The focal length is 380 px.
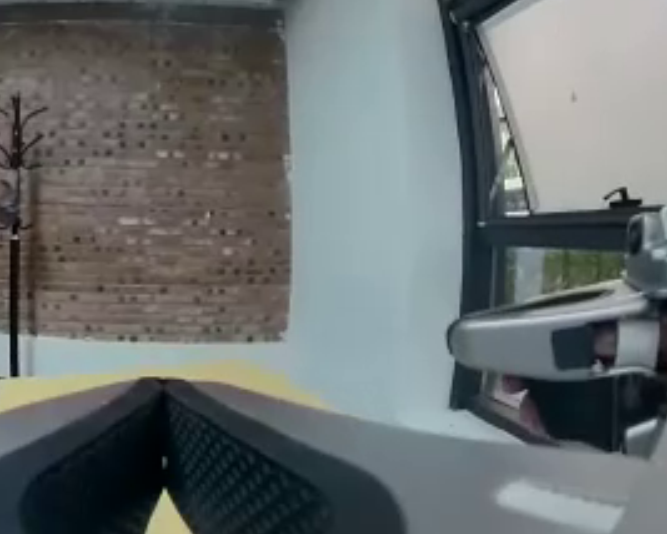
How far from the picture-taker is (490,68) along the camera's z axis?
144.3 centimetres

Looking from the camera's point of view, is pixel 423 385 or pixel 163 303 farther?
pixel 163 303

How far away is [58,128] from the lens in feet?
5.385

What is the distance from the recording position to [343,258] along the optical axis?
5.996ft

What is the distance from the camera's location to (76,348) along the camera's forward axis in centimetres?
185.5

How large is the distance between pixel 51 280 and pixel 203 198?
1.041 meters

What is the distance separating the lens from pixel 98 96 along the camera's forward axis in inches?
68.12

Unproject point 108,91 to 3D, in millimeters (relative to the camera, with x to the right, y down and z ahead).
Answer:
(-1242, -1031, 1756)

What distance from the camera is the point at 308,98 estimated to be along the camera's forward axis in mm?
2038

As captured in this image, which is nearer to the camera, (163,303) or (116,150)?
(116,150)

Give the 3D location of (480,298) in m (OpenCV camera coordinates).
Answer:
(0.554, 0.122, 1.537)

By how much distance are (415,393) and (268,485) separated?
150.0cm

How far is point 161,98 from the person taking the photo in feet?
6.279

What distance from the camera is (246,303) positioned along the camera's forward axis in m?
2.299

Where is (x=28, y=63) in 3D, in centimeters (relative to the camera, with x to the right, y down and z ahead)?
(-169.9, -120.2, 148.7)

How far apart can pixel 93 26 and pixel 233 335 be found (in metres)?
2.148

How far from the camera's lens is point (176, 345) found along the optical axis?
2.132 meters

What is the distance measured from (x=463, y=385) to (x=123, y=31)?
253.5 cm

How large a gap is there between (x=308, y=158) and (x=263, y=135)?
14.20 inches

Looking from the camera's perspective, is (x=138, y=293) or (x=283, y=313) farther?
(x=283, y=313)

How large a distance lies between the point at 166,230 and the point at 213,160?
513 mm
